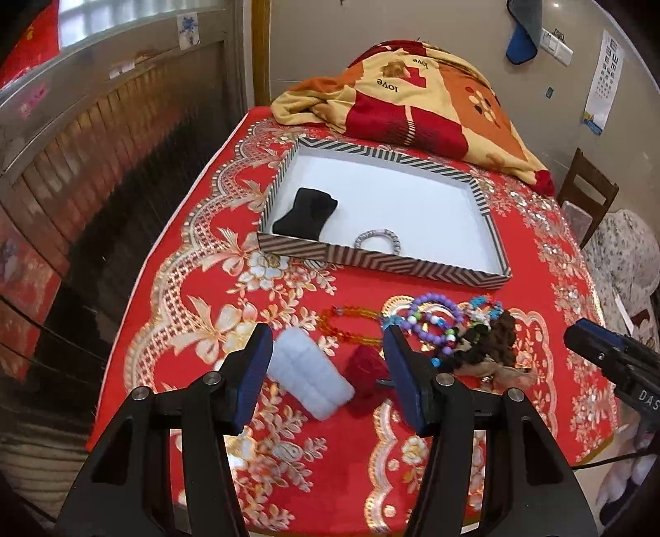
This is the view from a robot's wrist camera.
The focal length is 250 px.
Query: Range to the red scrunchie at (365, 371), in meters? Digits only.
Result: 0.223
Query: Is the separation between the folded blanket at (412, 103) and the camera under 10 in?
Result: no
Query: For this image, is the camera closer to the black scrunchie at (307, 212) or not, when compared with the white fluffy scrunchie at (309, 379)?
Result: no
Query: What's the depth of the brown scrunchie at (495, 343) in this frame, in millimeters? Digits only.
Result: 236
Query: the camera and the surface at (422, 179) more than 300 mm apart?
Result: yes
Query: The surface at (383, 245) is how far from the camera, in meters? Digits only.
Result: 0.320
